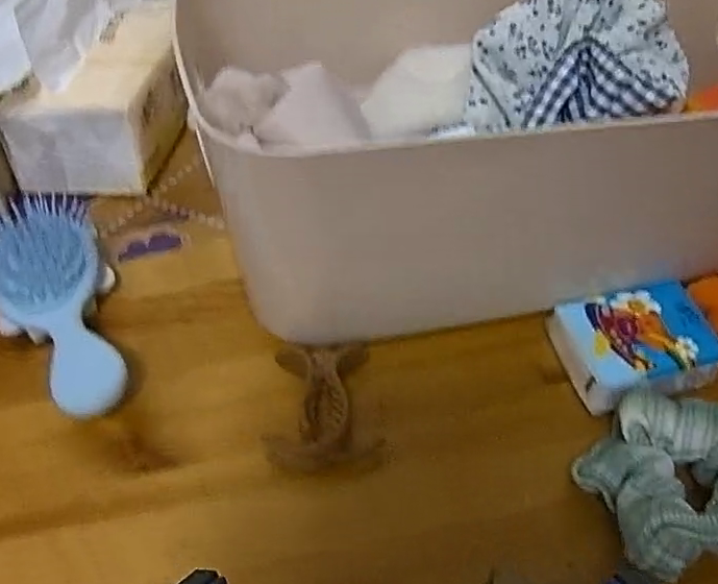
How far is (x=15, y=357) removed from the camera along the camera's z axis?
34.5 centimetres

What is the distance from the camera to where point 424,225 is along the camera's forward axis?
0.906 ft

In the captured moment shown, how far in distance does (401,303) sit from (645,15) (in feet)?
0.59

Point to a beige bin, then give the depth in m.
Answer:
(524, 239), 0.291 m

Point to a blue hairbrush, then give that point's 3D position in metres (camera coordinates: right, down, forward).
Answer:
[56, 301], at (-0.138, 0.002, 0.338)

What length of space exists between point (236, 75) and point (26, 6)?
0.13 metres

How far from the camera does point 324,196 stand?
0.26 m

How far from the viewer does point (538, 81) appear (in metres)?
0.36

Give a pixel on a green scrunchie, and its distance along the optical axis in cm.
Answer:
[681, 489], 26.6 cm

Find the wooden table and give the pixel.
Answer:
[4,531]

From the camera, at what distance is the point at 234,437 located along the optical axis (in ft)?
1.03

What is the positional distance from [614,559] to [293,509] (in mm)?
125

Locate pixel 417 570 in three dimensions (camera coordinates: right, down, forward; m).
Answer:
(0.021, 0.101, 0.271)

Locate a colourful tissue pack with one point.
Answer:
(639,343)

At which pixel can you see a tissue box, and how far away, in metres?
(98, 114), 0.373 metres

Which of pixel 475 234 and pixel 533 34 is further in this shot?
pixel 533 34

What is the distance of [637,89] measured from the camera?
0.992ft

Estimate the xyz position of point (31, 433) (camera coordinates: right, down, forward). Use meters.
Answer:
(-0.144, 0.058, 0.317)

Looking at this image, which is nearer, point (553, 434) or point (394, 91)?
point (553, 434)

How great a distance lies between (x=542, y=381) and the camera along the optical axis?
327 millimetres

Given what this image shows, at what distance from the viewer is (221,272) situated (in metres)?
0.38

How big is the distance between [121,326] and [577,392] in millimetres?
210
